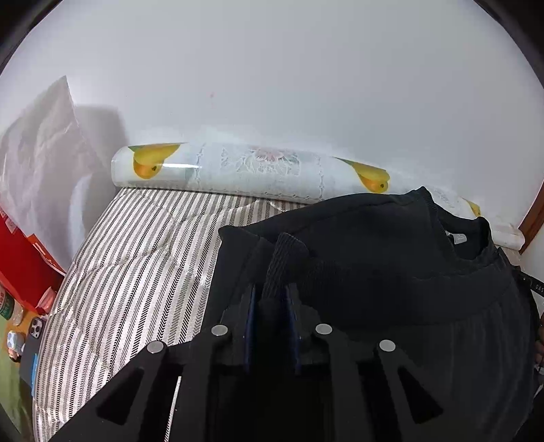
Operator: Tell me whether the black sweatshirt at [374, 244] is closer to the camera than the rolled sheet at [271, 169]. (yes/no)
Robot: yes
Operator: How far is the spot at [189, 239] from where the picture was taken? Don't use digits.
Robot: seven inches
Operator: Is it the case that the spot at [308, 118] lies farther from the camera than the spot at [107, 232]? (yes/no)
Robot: yes
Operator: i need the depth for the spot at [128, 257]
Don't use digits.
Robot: six inches
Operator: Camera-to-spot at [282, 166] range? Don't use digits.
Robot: eight inches
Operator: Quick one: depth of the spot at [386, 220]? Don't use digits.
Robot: seven inches
